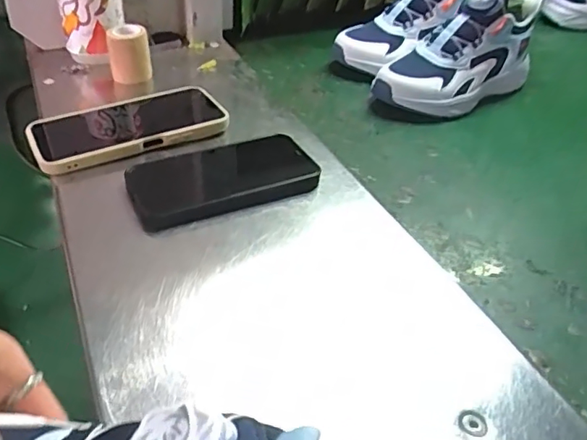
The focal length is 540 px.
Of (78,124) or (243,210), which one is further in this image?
(78,124)

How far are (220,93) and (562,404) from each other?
0.41m

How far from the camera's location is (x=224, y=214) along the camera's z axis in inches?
16.11

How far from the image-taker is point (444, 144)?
58.1 cm

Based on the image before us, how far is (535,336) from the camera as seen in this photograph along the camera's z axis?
37.8 centimetres

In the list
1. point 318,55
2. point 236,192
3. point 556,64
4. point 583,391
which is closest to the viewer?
point 583,391

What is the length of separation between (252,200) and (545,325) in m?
0.22

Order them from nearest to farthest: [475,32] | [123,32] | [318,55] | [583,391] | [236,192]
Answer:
[583,391]
[236,192]
[123,32]
[475,32]
[318,55]

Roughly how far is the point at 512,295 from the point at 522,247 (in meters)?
0.06

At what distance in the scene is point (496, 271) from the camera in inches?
16.87

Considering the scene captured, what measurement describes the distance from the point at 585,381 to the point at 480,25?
42.1cm

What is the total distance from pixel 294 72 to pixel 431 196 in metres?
0.30

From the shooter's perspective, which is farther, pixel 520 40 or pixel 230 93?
pixel 520 40

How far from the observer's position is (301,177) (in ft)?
1.43

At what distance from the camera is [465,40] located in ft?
2.05

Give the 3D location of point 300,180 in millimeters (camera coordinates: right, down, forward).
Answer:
(5, -32, 437)

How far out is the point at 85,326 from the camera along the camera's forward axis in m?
0.32

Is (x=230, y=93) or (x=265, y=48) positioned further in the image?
(x=265, y=48)

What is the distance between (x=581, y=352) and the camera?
37.0cm

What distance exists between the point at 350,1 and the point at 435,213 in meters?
0.47

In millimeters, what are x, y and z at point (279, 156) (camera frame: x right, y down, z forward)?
(-12, -54, 460)

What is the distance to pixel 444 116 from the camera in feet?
2.04

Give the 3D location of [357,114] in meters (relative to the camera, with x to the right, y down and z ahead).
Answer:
(0.070, -0.117, 0.609)
